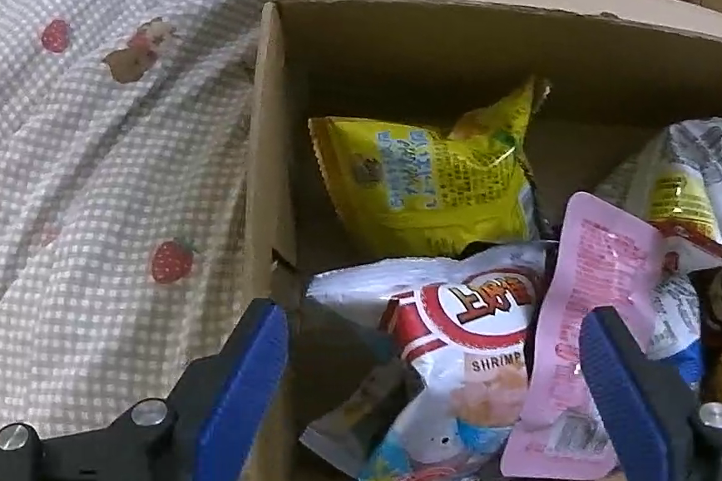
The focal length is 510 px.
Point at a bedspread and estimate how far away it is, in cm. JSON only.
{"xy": [75, 132], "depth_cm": 25.5}
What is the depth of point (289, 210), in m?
0.201
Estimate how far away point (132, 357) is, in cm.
20.7
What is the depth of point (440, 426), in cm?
14.5
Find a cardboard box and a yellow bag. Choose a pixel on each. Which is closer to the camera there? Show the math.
Cardboard box: pixel (407, 8), depth ≈ 17.0 cm
Yellow bag: pixel (407, 188), depth ≈ 19.3 cm
Depths: 17.0 < 19.3
Closer to the camera: cardboard box
